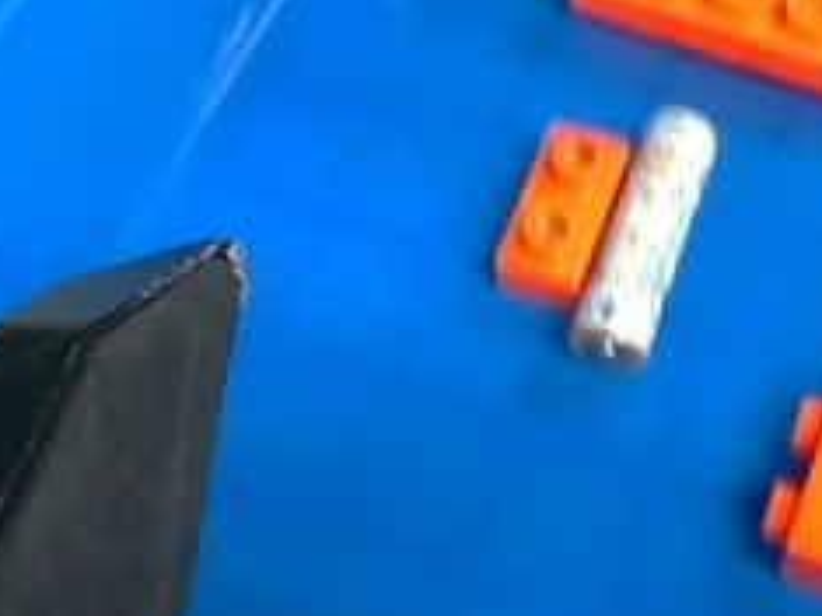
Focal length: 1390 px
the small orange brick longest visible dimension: 1.2 inches.
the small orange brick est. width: 0.6 inches.
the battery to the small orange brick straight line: 0.5 inches.
